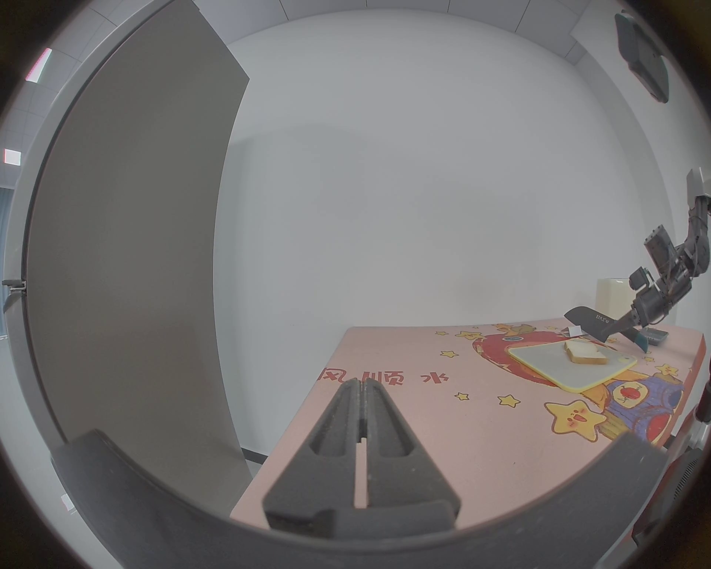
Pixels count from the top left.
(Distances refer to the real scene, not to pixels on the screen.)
> Measure the straight-line distance from pixel (469,357) to pixel (342,279).
About 43 cm apart.
> Please determine whether pixel (469,357) is closer to the camera than pixel (283,248). True or false?
true
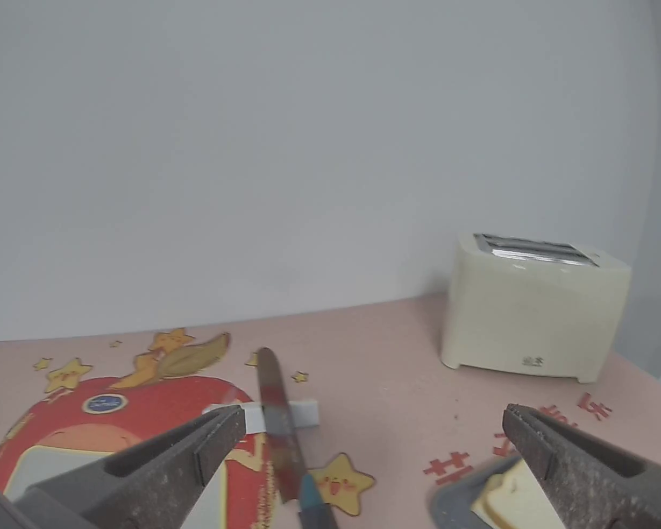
> Measure the straight-line distance from pixel (399,84) to pixel (183,186).
About 41 cm apart.
> Please determine whether pixel (179,238) is closer to the camera than pixel (399,84). True or false?
false
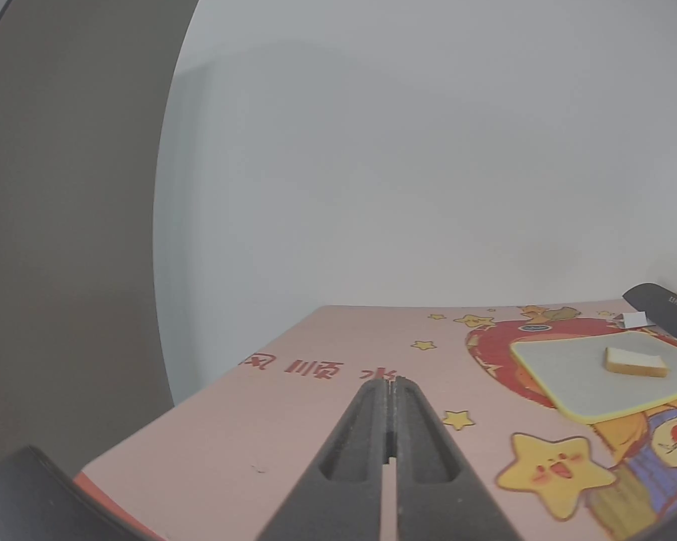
> Measure the straight-line distance from pixel (237,147) to pixel (257,343).
About 56 cm apart.
> Please determine whether pixel (257,343) is closer to the camera than pixel (349,373). True or false?
false
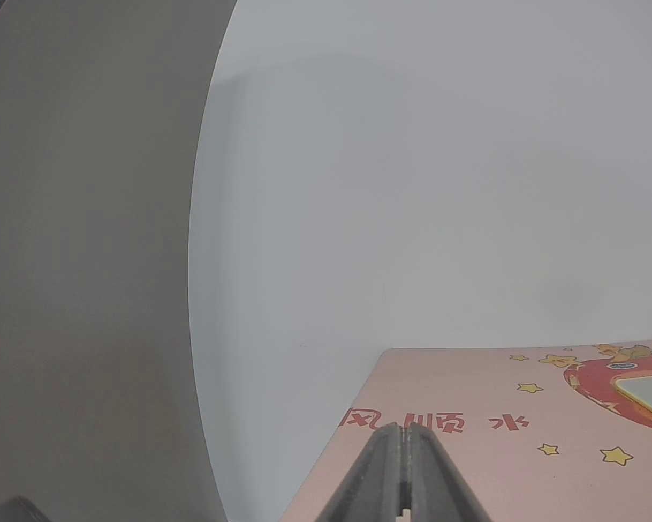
> Measure the straight-line distance from pixel (268,95) to pixel (235,242).
About 42 cm apart.
> Please determine whether pixel (268,95) is closer to the camera than pixel (602,248). True or false?
false
